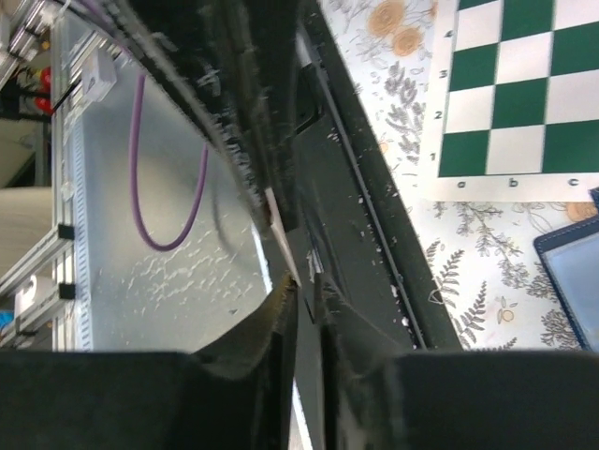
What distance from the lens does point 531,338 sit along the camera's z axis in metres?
0.267

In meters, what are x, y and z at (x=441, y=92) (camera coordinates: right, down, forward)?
(0.120, -0.112, 0.341)

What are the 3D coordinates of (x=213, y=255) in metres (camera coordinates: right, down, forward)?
(-0.098, 0.035, 0.468)

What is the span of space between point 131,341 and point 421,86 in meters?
0.462

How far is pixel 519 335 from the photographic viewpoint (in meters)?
0.271

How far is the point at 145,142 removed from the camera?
0.609 metres

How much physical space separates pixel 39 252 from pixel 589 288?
2.605 ft

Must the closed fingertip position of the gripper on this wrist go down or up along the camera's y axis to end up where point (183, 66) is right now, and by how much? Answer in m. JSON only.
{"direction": "up", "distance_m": 0.054}

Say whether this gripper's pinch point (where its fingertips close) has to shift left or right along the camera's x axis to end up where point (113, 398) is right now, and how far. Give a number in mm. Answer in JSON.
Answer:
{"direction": "left", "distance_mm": 17}

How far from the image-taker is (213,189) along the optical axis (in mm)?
492

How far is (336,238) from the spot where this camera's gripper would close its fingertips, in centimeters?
22.8

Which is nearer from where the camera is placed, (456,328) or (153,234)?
(456,328)

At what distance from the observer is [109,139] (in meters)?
0.684

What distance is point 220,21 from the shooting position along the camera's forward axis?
0.084m

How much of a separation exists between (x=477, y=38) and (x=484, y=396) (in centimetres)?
36.7

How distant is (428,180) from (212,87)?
0.890 ft

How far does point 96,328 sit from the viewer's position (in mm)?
590

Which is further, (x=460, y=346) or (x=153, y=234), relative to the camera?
(x=153, y=234)

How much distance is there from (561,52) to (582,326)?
0.640ft

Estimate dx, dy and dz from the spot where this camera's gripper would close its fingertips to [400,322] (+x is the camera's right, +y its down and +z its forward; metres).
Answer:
(0.078, 0.058, 0.173)

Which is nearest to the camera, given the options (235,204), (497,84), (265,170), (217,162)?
(265,170)

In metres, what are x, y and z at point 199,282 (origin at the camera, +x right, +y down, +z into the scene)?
(-0.116, 0.067, 0.471)

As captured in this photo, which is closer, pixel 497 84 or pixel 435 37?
pixel 497 84

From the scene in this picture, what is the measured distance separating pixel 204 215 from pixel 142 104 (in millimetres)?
260

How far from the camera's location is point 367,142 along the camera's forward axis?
0.378 metres

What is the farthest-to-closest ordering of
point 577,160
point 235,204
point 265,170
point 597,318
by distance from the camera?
point 235,204, point 577,160, point 597,318, point 265,170

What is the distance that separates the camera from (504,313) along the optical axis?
0.280 meters
